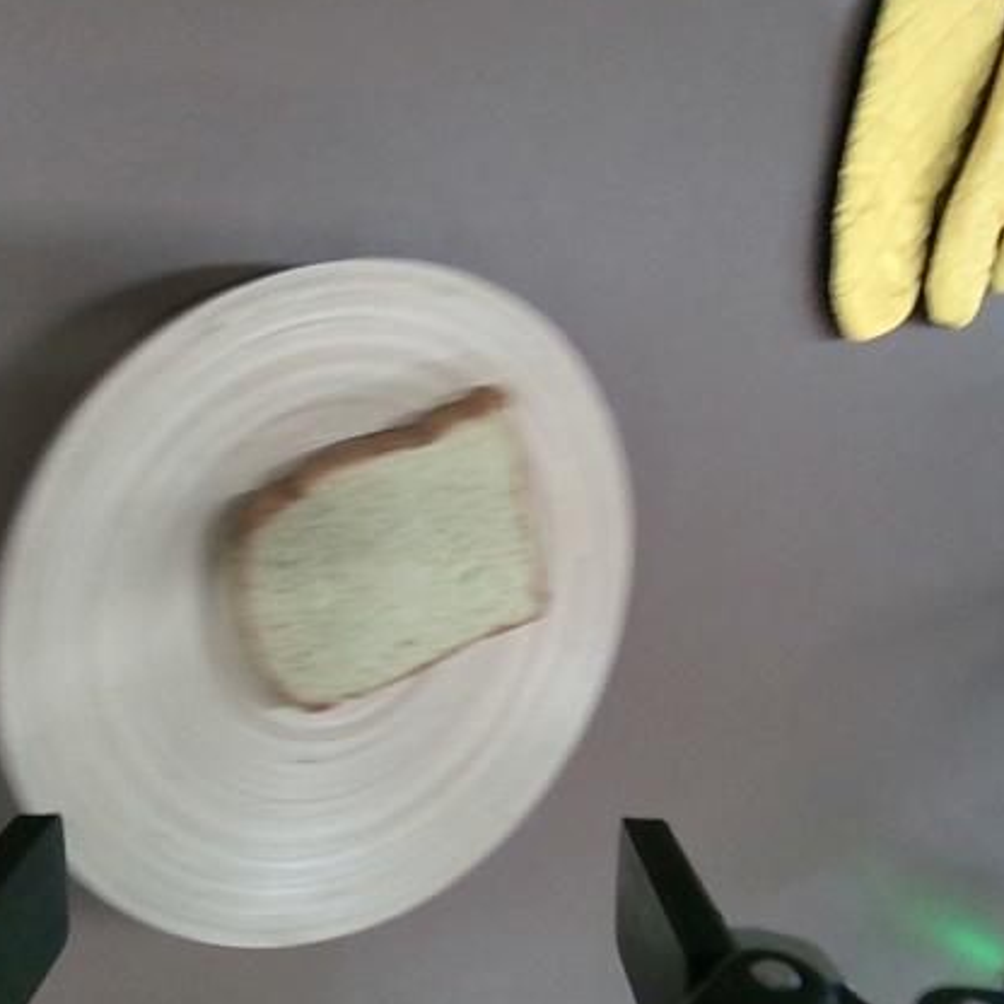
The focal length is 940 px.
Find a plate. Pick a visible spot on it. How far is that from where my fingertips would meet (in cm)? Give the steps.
Where the fingertips would meet: pixel (342, 873), depth ~ 16.4 cm
Plate: pixel (235, 816), depth ~ 41.4 cm
Ahead = object depth - fingertip depth = 41.4 - 16.4 = 25.0 cm
Right of the fingertips ~ -6.3 cm
Down from the fingertips ~ 6.9 cm
Distance = sqrt(ahead**2 + right**2 + down**2) = sqrt(25.0**2 + (-6.3)**2 + 6.9**2) = 26.7 cm
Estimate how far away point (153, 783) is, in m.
0.387
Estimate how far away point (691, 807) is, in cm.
62.6
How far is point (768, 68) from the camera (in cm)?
51.4
